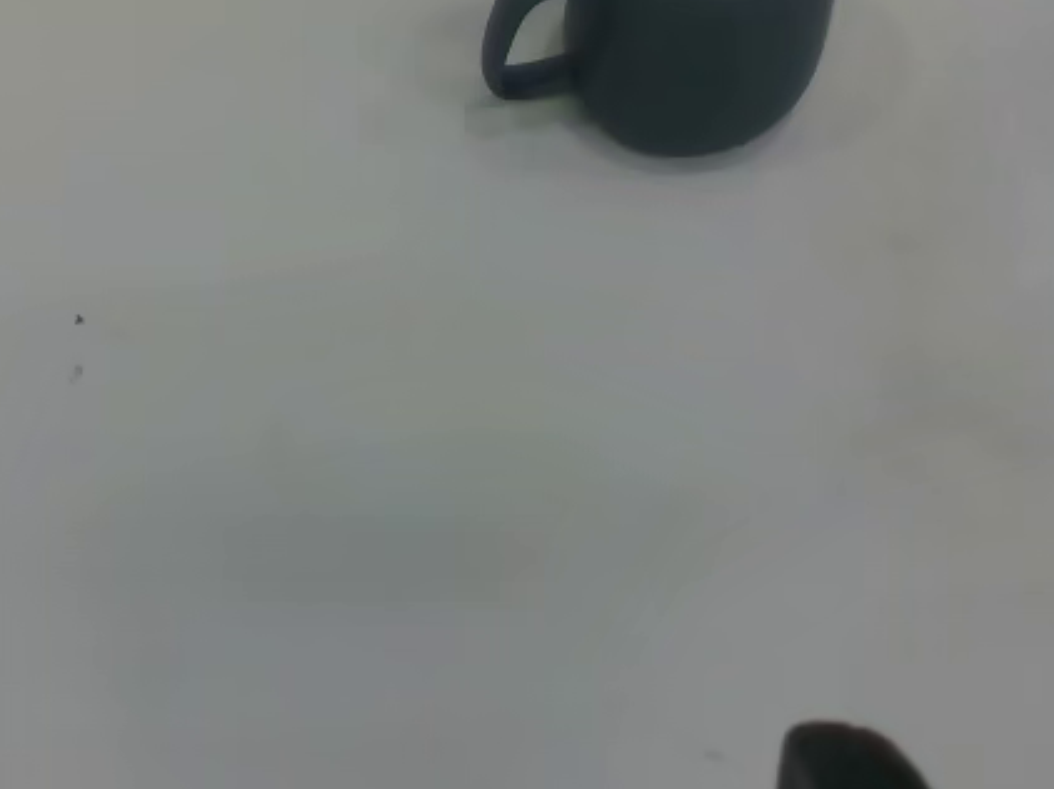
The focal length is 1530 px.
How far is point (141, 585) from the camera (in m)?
0.50
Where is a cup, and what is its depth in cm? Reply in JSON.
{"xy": [713, 16], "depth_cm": 50.7}
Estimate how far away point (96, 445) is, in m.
0.52
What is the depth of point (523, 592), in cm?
49.4
